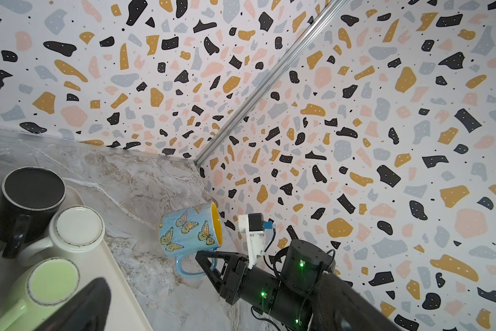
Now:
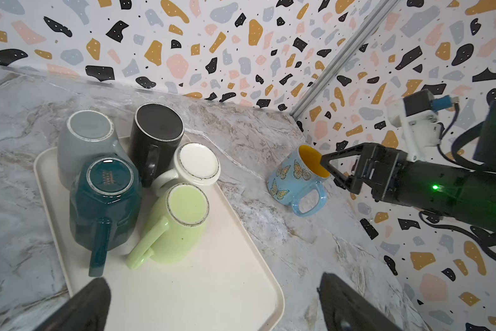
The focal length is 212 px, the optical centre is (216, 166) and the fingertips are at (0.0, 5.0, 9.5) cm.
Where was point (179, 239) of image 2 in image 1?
[39, 319]
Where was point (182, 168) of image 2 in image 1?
[58, 236]
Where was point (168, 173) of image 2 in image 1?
[40, 243]
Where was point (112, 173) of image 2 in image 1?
out of view
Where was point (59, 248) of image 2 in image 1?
out of view
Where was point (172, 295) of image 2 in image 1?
out of view
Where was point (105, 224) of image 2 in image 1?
out of view
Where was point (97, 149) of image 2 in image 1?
out of view
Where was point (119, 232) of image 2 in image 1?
out of view
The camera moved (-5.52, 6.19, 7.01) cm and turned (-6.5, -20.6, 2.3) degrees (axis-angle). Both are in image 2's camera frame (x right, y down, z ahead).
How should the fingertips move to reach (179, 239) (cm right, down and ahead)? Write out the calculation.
Match in image 1: (39, 319)
Lens distortion: small, but non-square pixels can throw off triangulation
Depth ~ 26.0 cm
Right of the camera ~ -4.5 cm
Down from the camera ~ 8.3 cm
From the fingertips = (right, down, depth) - fingertips = (-4.5, 8.3, 26.0) - (0.0, 5.0, 9.5) = (-4.5, 3.3, 16.5) cm
If I closed now, would that point be between the fingertips? no
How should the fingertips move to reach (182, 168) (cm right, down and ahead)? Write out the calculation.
Match in image 1: (58, 236)
Lens distortion: small, but non-square pixels can throw off triangulation
Depth ~ 32.2 cm
Right of the camera = (x - centre x) * depth / focal length = (182 - 216) * 32.2 / 212 = -5.2 cm
Down from the camera = (y - centre y) * depth / focal length = (168 - 166) * 32.2 / 212 = 0.3 cm
From the fingertips = (right, down, depth) - fingertips = (-5.2, 0.3, 32.2) - (0.0, 5.0, 9.5) = (-5.2, -4.7, 22.7) cm
If I closed now, would that point be between the fingertips? no
